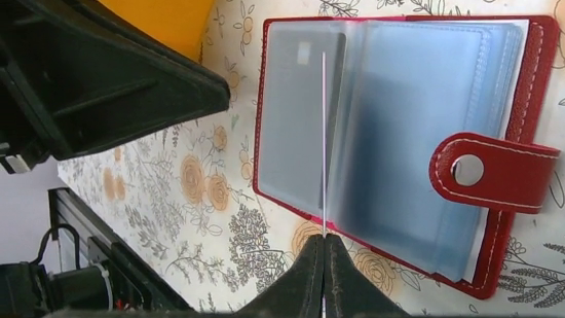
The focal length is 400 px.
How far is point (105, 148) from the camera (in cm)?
19.8
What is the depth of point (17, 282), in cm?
41.1
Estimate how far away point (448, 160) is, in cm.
12.0
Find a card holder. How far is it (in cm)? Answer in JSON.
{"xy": [414, 83], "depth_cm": 16.3}
